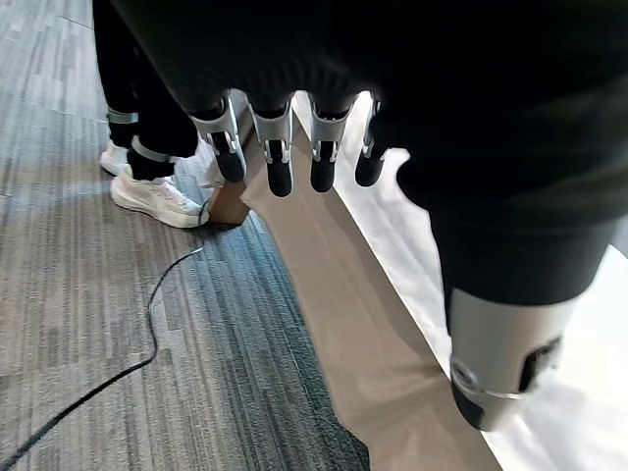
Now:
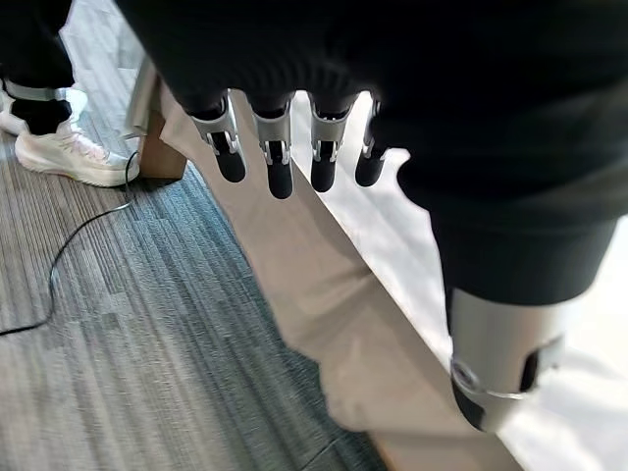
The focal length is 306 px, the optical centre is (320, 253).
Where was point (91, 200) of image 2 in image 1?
[165, 238]
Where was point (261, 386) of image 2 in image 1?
[293, 447]
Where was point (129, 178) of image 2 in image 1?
[200, 223]
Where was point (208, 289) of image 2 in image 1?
[253, 336]
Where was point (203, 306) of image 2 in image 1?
[247, 353]
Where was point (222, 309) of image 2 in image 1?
[263, 359]
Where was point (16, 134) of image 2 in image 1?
[115, 174]
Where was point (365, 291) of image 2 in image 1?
[430, 390]
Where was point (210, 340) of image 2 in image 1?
[250, 390]
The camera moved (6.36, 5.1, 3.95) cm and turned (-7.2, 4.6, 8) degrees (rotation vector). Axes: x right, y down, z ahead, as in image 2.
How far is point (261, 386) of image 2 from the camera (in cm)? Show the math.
In image 1: (293, 447)
Lens distortion: small
Corrected for the turn = (293, 447) rotated by (7.2, -4.6, -8) degrees = (294, 401)
Shift in x = 294 - 261 = 33 px
Pixels from centre = 294 - 320 = -26 px
Depth = (focal length * move right - pixels from centre * move ahead) / shift = (306 * 6.36 - (-26) * 3.95) / 33 = (1946.16 - (-102.7)) / 33 = 2048.86 / 33 = 62.1 cm
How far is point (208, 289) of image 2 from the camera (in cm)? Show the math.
In image 1: (253, 336)
Lens distortion: small
Corrected for the turn = (253, 336) rotated by (7.2, -4.6, -8) degrees = (239, 307)
Shift in x = 239 - 208 = 31 px
Pixels from centre = 239 - 320 = -81 px
Depth = (focal length * move right - pixels from centre * move ahead) / shift = (306 * 6.36 - (-81) * 3.95) / 31 = (1946.16 - (-319.95)) / 31 = 2266.11 / 31 = 73.1 cm
